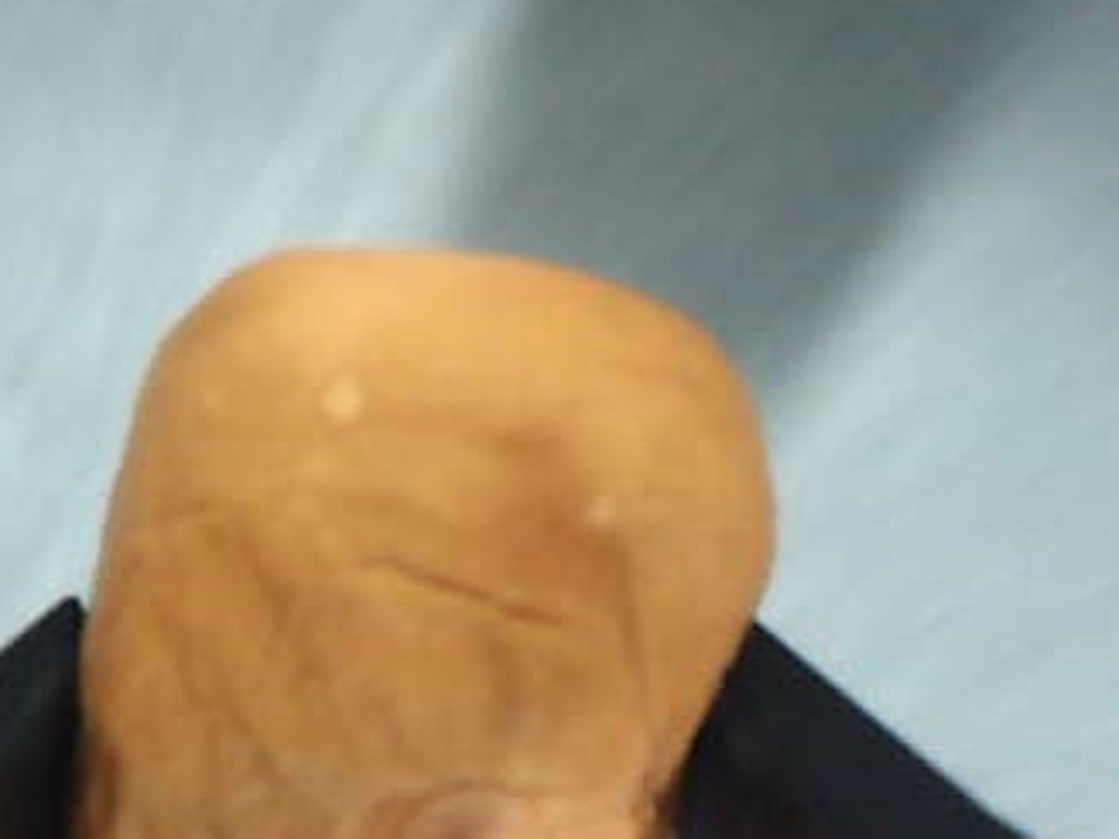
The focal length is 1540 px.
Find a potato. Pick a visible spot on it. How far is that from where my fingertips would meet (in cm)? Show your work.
Where the fingertips would meet: pixel (382, 643), depth ≈ 12.3 cm
Potato: pixel (446, 518), depth ≈ 9.8 cm
Forward = object depth - fingertip depth = 9.8 - 12.3 = -2.5 cm
Right of the fingertips ≈ 0.4 cm
Down from the fingertips ≈ -1.4 cm
Straight-line distance = sqrt(forward^2 + right^2 + down^2) = sqrt((-2.5)^2 + 0.4^2 + (-1.4)^2) = 2.9 cm
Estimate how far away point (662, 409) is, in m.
0.103
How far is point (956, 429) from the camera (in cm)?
21.2
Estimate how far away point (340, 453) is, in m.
0.101
